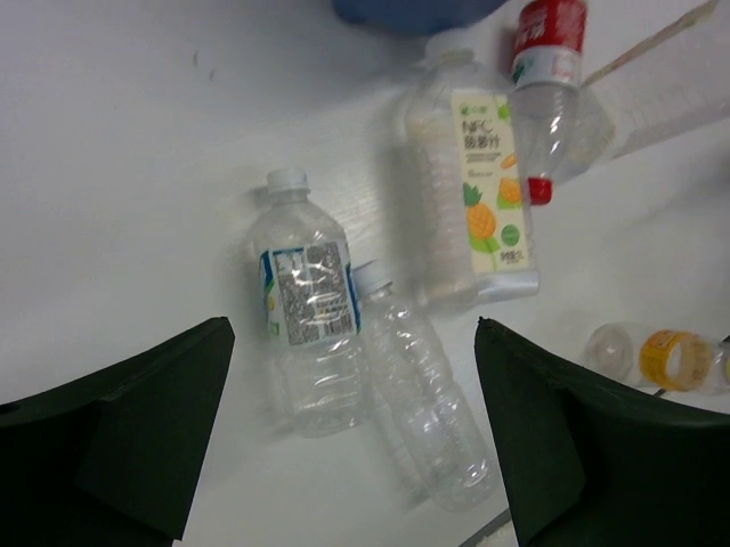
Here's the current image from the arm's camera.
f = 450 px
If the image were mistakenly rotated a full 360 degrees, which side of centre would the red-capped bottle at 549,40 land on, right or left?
right
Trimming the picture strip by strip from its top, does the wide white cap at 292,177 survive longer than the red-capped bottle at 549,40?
yes
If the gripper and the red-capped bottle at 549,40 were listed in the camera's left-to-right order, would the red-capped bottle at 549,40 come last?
yes
